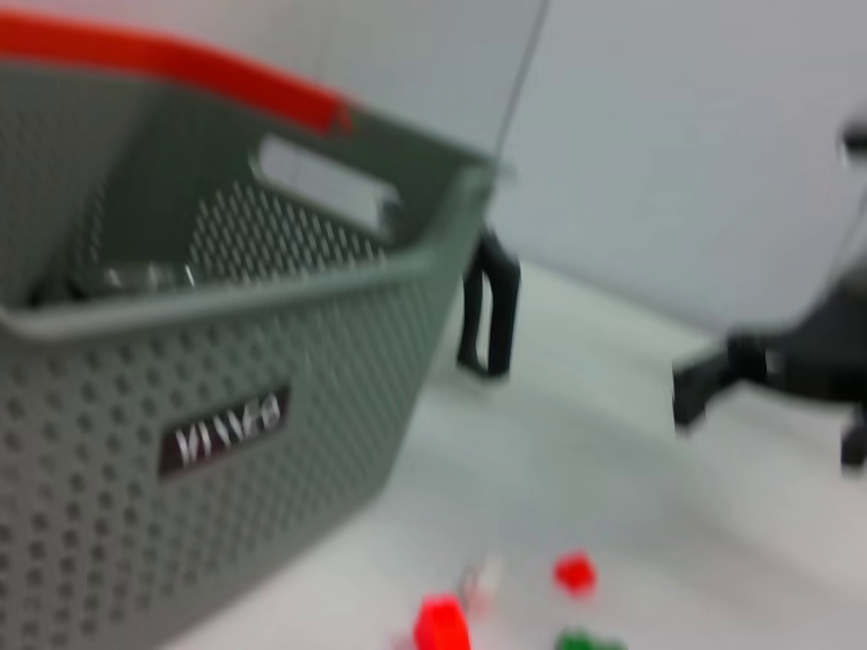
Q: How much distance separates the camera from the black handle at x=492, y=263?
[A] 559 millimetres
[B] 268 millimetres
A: A
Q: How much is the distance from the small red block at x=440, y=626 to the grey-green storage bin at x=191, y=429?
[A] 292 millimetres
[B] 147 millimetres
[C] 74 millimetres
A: B
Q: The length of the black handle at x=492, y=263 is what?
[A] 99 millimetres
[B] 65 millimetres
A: A
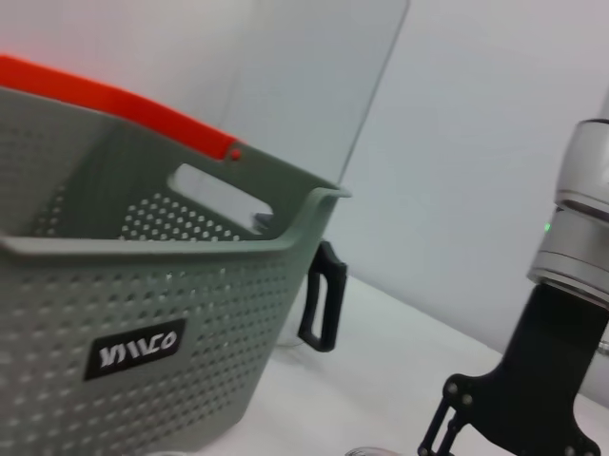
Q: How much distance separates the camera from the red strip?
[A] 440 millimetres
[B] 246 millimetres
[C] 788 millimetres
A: A
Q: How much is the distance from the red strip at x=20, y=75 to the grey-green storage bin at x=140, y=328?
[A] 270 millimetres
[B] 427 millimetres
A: A
